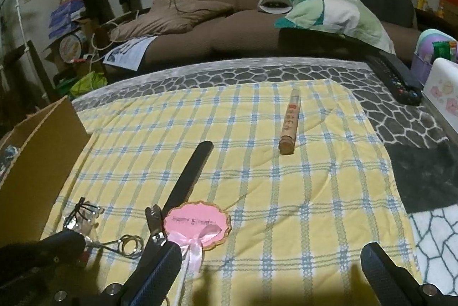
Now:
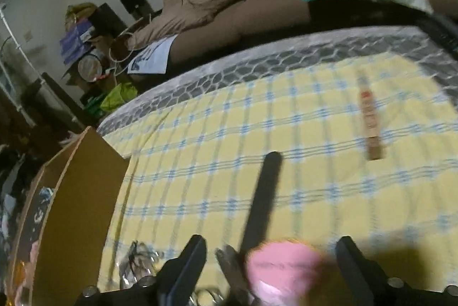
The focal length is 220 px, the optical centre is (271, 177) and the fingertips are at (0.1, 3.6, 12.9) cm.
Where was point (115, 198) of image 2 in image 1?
[73, 164]
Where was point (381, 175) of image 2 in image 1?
[288, 165]
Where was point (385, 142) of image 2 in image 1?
[297, 143]
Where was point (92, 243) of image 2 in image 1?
[45, 198]
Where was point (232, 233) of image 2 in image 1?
[161, 196]
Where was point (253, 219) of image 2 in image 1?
[178, 187]
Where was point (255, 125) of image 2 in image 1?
[198, 120]
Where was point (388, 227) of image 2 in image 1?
[286, 203]
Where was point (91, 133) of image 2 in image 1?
[66, 103]
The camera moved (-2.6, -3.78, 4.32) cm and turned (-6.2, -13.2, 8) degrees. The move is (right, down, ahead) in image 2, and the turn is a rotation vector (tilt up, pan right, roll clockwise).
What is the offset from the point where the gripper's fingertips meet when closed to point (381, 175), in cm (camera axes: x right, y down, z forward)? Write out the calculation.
In image 1: (288, 165)
Lens distortion: too large to triangulate
Estimated depth ≈ 15.9 cm
Right of the camera ≈ 8.8 cm
Down from the camera ≈ -0.2 cm
Offset = (right, down, depth) - fingertips = (8.8, -0.2, 15.9) - (0.1, 3.6, 12.9) = (8.7, -3.8, 3.0) cm
Would the fingertips close on that exact spot? no
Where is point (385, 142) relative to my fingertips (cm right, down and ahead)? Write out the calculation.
In image 1: (297, 143)
Lens distortion: too large to triangulate
Estimated depth ≈ 17.2 cm
Right of the camera ≈ 10.0 cm
Down from the camera ≈ -3.0 cm
Offset = (right, down, depth) - fingertips = (10.0, -3.0, 17.2) - (0.1, 3.6, 12.9) = (9.9, -6.6, 4.3) cm
Would the fingertips close on that exact spot? no
